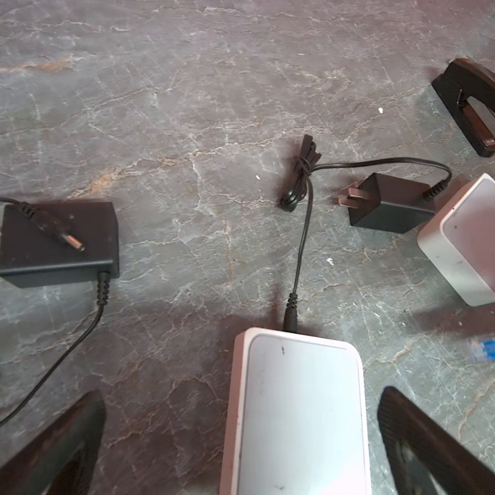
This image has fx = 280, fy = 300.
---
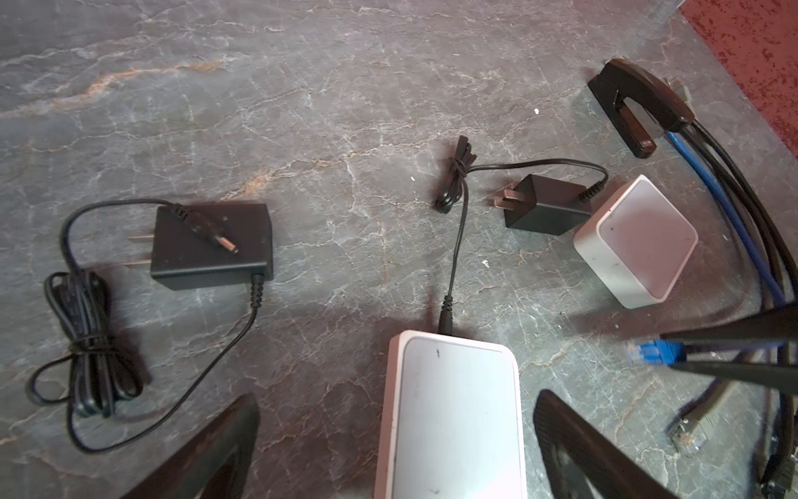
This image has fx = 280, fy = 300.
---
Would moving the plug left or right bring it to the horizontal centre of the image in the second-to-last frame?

Left.

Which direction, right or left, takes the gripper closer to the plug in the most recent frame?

Right.

